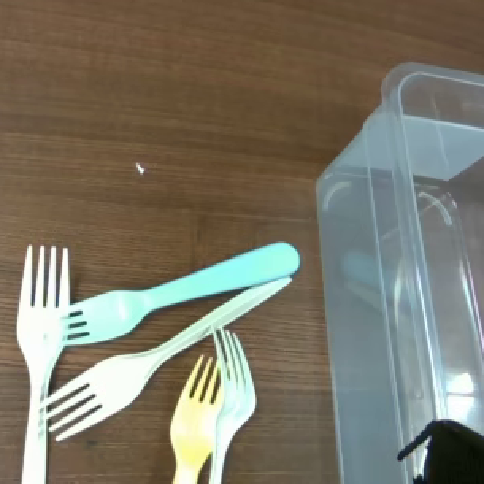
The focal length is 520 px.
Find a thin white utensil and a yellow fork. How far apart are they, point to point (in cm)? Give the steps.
Thin white utensil: pixel (103, 389), depth: about 27.0 cm
Yellow fork: pixel (194, 419), depth: about 27.4 cm
Difference across the image: about 5.0 cm
Depth difference = 27.4 - 27.0 = 0.4 cm
Total distance = sqrt(difference across the image^2 + depth difference^2) = sqrt(5.0^2 + 0.4^2) = 5.0 cm
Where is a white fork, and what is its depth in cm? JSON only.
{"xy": [43, 308], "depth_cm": 27.6}
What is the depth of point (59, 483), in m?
0.25
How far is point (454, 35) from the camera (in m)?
0.43
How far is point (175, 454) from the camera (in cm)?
26.8
